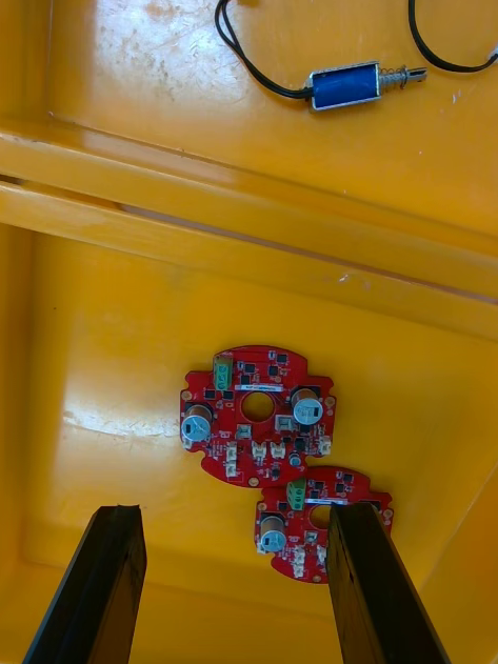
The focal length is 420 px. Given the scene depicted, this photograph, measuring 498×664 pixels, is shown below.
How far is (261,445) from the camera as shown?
24.9 centimetres

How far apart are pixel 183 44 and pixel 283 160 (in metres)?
0.068

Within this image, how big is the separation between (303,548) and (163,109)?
27.9 cm

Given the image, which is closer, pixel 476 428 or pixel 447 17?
pixel 447 17

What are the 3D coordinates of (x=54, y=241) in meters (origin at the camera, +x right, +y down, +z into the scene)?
(-0.104, -0.048, 0.217)

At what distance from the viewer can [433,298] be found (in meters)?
0.158

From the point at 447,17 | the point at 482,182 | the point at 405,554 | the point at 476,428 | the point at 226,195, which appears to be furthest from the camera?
the point at 405,554

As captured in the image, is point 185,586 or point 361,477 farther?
point 185,586

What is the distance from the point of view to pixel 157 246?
0.498ft

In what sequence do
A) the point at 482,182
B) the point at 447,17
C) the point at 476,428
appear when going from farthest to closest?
the point at 476,428, the point at 482,182, the point at 447,17

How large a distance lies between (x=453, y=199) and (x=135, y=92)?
0.535ft

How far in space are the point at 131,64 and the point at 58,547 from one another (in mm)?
321

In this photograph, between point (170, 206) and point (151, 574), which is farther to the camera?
point (151, 574)

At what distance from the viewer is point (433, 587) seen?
303 millimetres

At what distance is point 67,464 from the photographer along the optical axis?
0.899ft

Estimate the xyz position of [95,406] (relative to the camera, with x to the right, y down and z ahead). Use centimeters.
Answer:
(-9.6, 4.7, 25.6)

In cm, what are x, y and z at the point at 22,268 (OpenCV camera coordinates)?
(-12.1, -3.4, 21.5)

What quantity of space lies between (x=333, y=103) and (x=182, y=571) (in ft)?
1.059

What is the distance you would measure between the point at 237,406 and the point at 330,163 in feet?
0.465

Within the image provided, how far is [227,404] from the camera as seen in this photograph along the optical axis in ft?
0.803

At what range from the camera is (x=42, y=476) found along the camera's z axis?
27.8 centimetres

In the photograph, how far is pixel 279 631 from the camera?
12.43 inches

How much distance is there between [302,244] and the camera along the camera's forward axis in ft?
0.501
